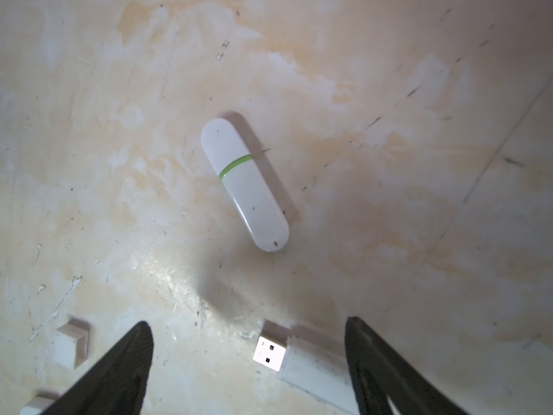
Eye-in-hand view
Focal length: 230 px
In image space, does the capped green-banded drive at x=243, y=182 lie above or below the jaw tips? Above.
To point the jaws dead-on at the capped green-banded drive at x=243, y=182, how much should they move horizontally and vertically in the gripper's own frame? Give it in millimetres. Left by 3 millimetres; up by 49 millimetres.
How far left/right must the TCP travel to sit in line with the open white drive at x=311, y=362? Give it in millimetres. Right by 28 millimetres.
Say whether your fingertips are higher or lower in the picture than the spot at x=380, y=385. Higher.
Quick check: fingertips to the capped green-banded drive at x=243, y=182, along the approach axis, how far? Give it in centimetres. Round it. 3 centimetres.
